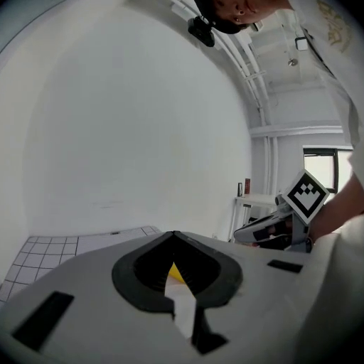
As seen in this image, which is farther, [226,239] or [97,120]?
[226,239]

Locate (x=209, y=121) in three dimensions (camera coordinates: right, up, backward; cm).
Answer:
(24.7, 52.4, -86.3)

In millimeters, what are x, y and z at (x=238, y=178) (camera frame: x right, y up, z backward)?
(764, 42, -1401)

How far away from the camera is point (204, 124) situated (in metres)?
0.813

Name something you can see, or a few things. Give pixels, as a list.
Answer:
- corn cob (174, 270)

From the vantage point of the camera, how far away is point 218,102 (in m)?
0.994

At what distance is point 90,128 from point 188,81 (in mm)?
813

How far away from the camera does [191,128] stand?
70.4 centimetres

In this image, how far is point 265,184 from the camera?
6.340 ft

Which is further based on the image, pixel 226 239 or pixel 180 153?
pixel 226 239

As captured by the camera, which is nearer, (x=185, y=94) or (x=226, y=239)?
(x=185, y=94)

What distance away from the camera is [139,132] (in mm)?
462

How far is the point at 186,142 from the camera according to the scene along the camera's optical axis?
682mm

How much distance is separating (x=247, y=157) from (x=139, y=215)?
6.498 feet

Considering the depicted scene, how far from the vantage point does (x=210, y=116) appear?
87.3 centimetres

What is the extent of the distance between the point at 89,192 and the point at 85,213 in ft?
0.284

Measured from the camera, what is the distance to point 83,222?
12.37 inches

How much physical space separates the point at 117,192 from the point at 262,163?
254.6 cm
